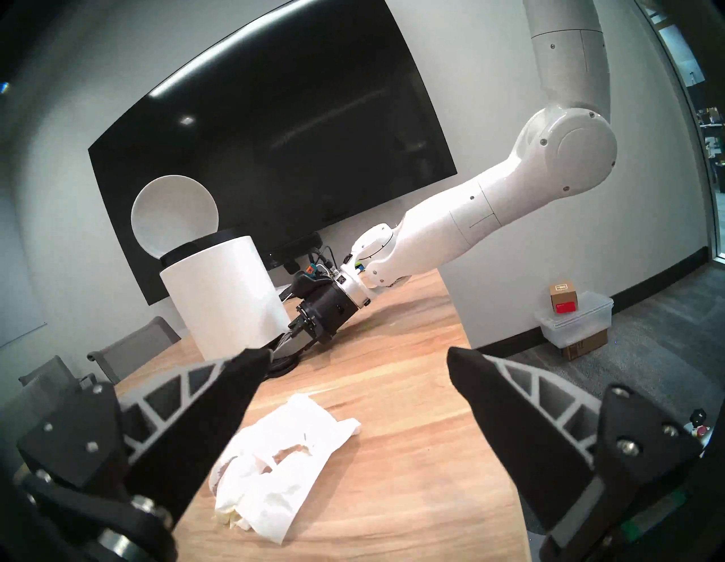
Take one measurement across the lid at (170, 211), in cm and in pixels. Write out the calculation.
Actual size ≈ 16.7 cm
Endpoints: (132, 230), (210, 193)
Size in pixels = √((210 - 132)² + (230 - 193)²) = 86 px
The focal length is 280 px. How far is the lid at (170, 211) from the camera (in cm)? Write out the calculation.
Depth = focal length · actual size / size in pixels = 280 · 16.7 / 86 = 54.4 cm
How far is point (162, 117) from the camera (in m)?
1.102
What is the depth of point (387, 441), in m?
0.229
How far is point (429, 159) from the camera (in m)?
1.039
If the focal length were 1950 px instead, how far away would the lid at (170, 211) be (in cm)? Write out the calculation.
Depth = focal length · actual size / size in pixels = 1950 · 16.7 / 86 = 378.7 cm
